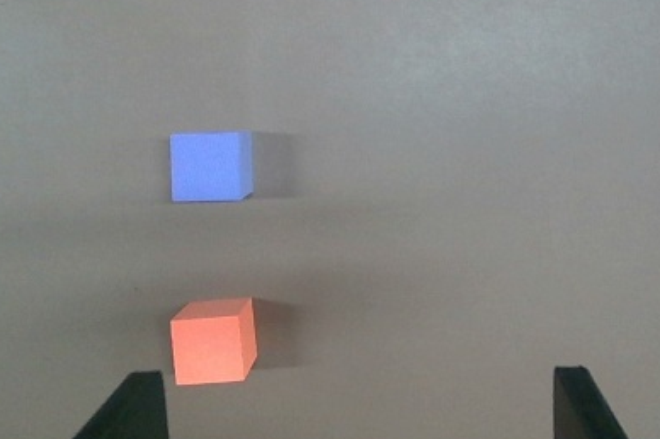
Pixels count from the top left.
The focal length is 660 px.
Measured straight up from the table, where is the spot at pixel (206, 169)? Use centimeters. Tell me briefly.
It's 6.4 cm up.

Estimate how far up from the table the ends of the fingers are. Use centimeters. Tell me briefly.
The tips are 48.4 cm up.

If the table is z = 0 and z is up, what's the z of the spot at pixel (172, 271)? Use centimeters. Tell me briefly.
It's 0.0 cm up.

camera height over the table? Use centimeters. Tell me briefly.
It's 64.4 cm up.

